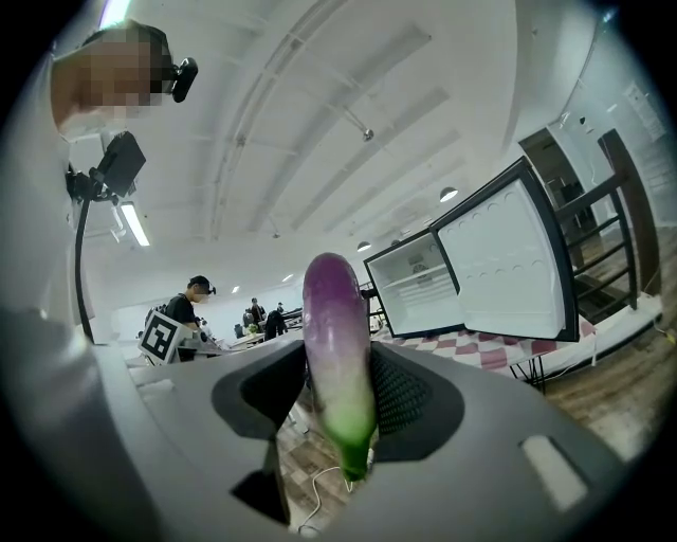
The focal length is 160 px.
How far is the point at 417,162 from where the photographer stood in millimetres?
3490

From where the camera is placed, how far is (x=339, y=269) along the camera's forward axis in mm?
105

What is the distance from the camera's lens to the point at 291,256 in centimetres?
546.6

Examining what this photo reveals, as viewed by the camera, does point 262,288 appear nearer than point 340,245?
Yes

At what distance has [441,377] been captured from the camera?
0.050 m

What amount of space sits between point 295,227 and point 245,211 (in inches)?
69.73

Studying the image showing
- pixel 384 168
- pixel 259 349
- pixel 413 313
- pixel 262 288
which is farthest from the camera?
pixel 262 288

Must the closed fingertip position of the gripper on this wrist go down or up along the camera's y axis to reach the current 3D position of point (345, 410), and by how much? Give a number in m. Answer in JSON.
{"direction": "down", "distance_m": 0.025}

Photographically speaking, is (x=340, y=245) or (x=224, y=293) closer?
(x=224, y=293)

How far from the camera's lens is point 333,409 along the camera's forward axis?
0.231ft

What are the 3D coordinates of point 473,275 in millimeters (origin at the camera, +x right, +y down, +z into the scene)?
(455, 27, 449)

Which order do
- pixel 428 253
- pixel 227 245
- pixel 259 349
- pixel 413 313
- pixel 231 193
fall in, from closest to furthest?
1. pixel 259 349
2. pixel 428 253
3. pixel 413 313
4. pixel 231 193
5. pixel 227 245

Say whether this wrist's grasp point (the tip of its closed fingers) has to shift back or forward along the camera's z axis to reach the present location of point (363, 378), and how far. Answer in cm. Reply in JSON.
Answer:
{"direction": "back", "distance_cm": 2.6}

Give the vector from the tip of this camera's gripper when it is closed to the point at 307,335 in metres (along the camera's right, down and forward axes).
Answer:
(-0.013, -0.011, -0.013)

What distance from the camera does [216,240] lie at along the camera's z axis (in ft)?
12.573

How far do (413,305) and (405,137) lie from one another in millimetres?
3682

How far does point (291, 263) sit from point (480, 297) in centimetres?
546.2

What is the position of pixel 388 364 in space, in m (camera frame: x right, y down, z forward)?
(0.026, 0.050, 0.073)

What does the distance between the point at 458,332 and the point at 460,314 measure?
0.114m

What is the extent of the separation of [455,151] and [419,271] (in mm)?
4292

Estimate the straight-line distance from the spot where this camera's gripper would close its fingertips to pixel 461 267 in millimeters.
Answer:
591

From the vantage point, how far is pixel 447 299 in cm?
78.4

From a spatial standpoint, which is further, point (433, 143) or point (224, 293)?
point (224, 293)

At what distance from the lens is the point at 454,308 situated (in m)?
0.759

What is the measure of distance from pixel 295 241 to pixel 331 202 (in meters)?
1.937

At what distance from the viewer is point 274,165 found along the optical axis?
264.5 centimetres

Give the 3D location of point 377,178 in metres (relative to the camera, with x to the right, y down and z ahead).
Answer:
(1.015, -2.386, 3.888)
